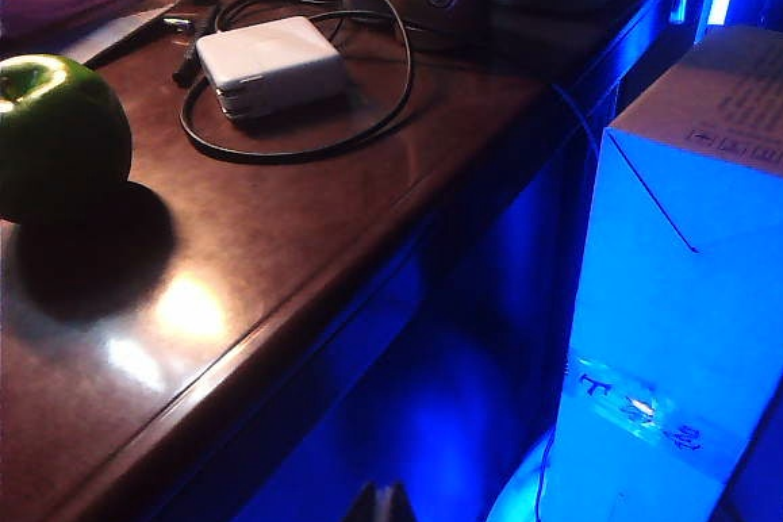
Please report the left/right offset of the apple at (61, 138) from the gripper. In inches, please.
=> left by 6.5 in
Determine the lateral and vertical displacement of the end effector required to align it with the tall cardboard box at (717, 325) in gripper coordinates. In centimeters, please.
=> right by 15.0 cm, then down by 11.9 cm
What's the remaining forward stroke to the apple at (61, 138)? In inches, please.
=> approximately 7.8 in
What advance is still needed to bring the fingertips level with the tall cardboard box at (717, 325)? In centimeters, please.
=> approximately 19.8 cm
